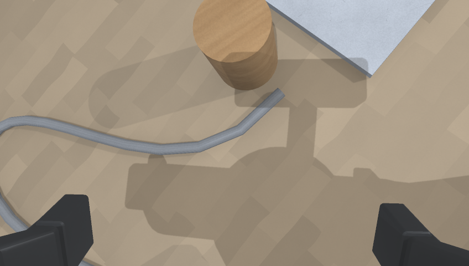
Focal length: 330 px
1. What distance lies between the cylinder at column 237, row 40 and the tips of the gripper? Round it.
Around 8 centimetres.
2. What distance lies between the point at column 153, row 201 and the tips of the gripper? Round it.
Around 9 centimetres.
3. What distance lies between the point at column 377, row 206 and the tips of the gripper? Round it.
Around 9 centimetres.
